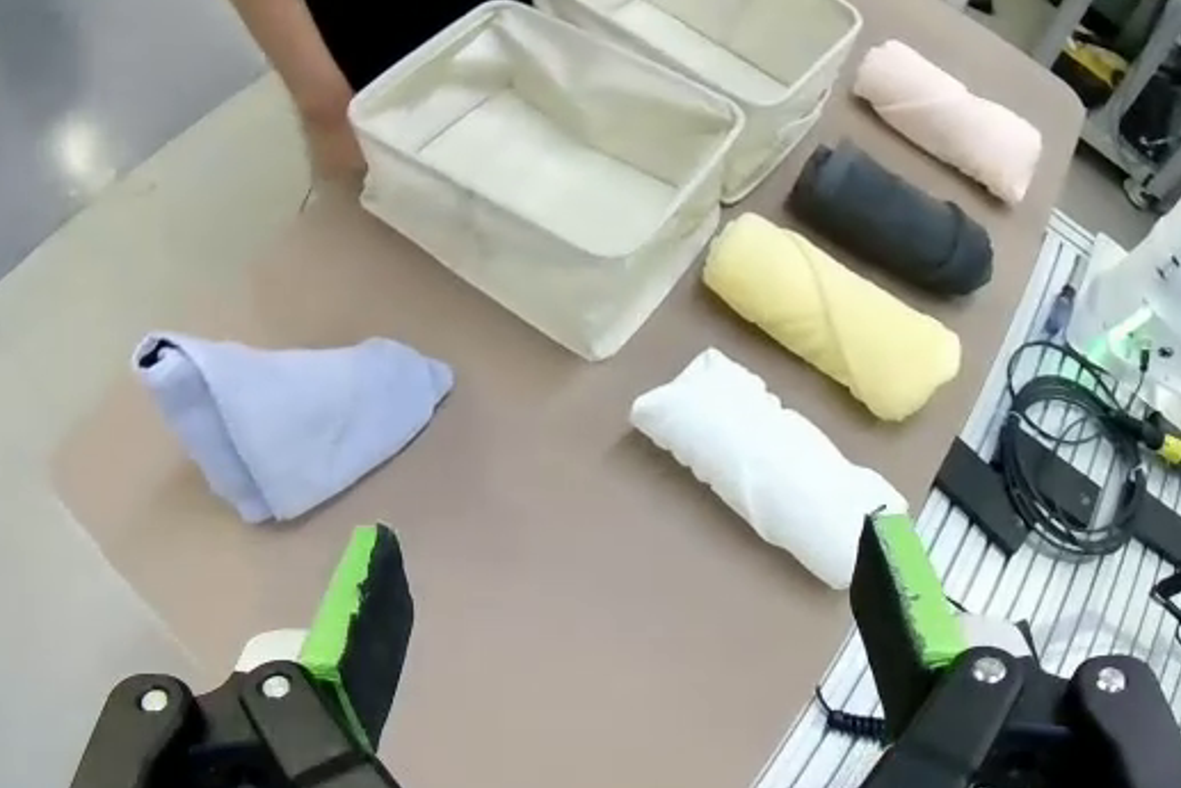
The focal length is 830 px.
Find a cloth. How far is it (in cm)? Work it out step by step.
Position in the image: (889, 352)
Edges: (723, 233), (935, 388)
Span in pixels = √((935 − 723)² + (388 − 233)²) = 263 px
Actual span ≈ 22.5 cm
Distance from the camera = focal length × actual span ÷ span in pixels = 830 × 22.5 ÷ 263 = 71.0 cm
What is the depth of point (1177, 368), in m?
0.924
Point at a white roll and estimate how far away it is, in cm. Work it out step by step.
Position in the image: (757, 451)
Edges: (731, 506), (804, 417)
Span in pixels = √((804 − 731)² + (506 − 417)²) = 115 px
Actual span ≈ 8.6 cm
Distance from the camera = focal length × actual span ÷ span in pixels = 830 × 8.6 ÷ 115 = 62.1 cm
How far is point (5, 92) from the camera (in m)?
1.875
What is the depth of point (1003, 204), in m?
0.873
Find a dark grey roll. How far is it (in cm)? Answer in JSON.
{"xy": [864, 206], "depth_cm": 74.7}
